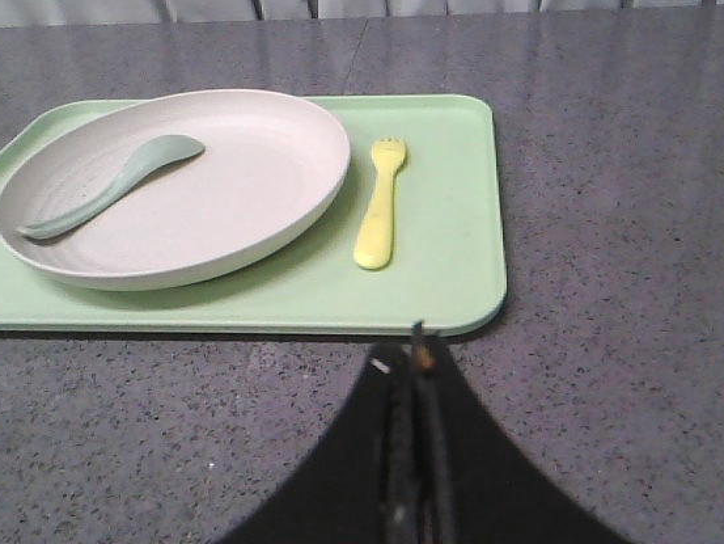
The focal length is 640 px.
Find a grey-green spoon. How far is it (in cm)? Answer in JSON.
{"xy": [114, 184], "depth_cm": 45.0}
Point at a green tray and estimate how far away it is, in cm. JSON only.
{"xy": [440, 270], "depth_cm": 37.2}
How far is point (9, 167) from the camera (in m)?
0.498
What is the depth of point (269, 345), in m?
0.337
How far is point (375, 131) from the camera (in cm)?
51.3
